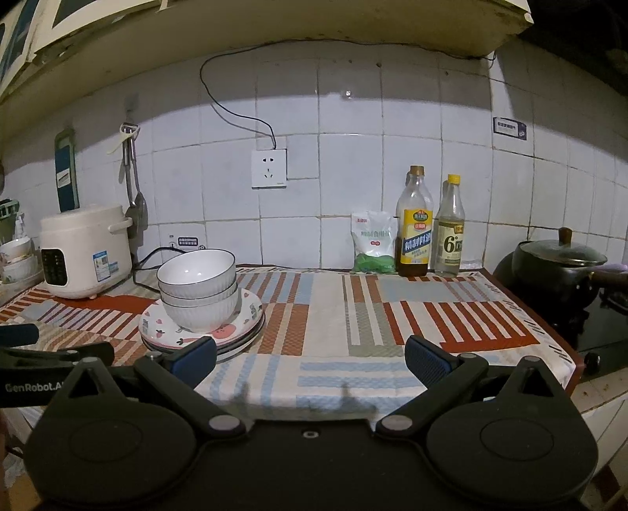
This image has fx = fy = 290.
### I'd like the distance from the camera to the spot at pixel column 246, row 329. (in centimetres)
40.3

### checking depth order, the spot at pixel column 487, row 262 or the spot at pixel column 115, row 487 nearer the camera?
spot at pixel column 115, row 487

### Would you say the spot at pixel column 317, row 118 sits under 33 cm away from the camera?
no

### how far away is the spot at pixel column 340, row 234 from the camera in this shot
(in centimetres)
72.2

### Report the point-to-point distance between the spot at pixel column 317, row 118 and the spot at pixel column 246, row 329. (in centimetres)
51.1

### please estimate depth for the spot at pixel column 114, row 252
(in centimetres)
61.2

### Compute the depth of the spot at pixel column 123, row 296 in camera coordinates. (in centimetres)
58.6

